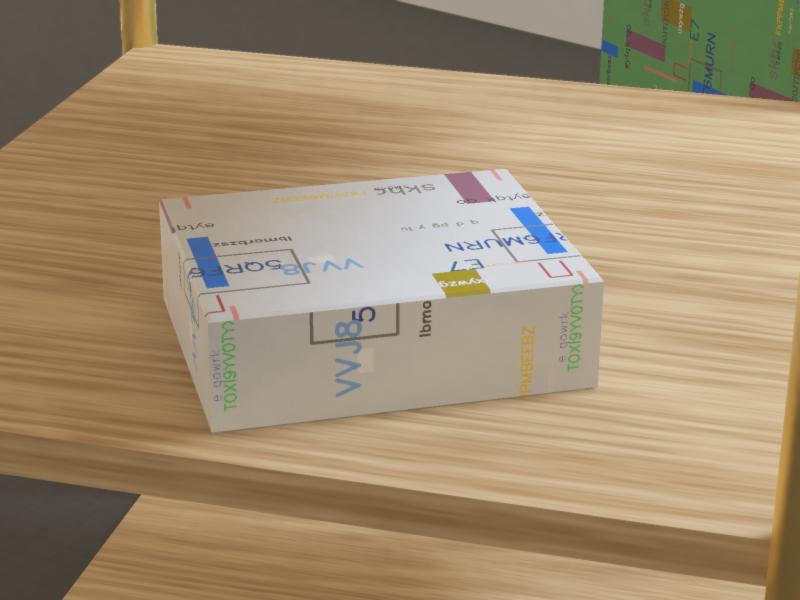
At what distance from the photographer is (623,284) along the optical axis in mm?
514

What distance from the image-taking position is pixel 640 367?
46.9cm

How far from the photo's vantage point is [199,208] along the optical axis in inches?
18.99

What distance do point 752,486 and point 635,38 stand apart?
1.611 ft

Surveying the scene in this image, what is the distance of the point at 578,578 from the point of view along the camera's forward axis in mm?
713

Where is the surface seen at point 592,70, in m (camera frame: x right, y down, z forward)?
(0.415, -0.495, 4.083)

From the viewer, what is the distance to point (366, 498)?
418mm

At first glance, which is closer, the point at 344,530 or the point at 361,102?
the point at 361,102

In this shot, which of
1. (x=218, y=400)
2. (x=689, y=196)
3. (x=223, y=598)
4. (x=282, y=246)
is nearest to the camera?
(x=218, y=400)

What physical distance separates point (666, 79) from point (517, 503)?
488 millimetres

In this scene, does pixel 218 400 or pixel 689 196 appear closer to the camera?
pixel 218 400

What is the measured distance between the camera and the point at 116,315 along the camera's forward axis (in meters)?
0.493

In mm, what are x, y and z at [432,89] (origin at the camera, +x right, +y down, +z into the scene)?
(11, -73, 661)

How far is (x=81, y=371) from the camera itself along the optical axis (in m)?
0.464

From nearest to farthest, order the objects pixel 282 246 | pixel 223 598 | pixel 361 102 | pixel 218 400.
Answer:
pixel 218 400 → pixel 282 246 → pixel 361 102 → pixel 223 598

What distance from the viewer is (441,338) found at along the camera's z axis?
1.445 feet

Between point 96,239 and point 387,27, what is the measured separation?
386.7 centimetres

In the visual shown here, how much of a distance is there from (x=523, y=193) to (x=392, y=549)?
0.882 ft

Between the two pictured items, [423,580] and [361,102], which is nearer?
[361,102]

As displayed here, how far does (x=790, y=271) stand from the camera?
52.2 centimetres

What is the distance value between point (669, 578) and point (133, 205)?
0.270 metres

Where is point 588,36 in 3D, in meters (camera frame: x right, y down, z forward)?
(0.421, -0.589, 4.232)

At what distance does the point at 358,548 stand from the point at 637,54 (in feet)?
0.943
